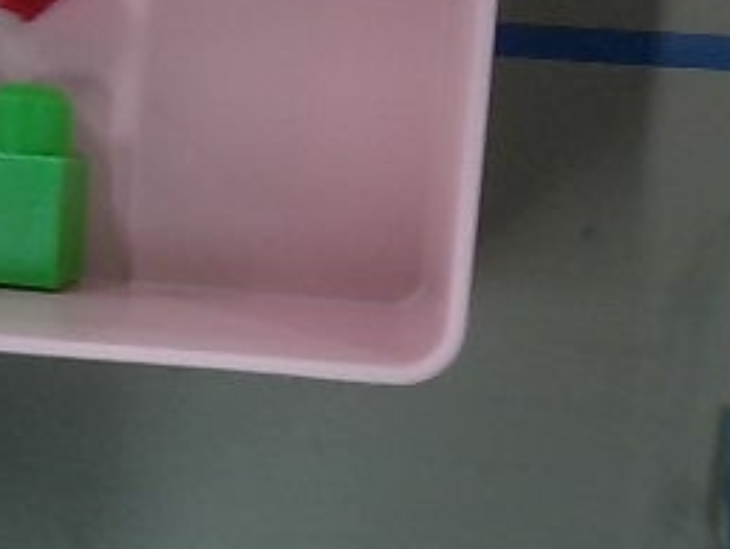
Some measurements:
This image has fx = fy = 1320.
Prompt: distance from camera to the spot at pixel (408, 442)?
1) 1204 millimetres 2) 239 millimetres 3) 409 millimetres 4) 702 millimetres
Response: 3)

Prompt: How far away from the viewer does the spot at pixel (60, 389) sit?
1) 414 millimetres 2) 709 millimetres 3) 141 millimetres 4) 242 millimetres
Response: 1)

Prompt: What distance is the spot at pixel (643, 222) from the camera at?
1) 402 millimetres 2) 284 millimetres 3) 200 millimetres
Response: 1)

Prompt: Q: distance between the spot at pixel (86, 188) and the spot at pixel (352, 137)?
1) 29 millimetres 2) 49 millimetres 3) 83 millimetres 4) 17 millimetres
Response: 3)

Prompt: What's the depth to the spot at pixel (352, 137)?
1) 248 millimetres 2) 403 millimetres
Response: 2)

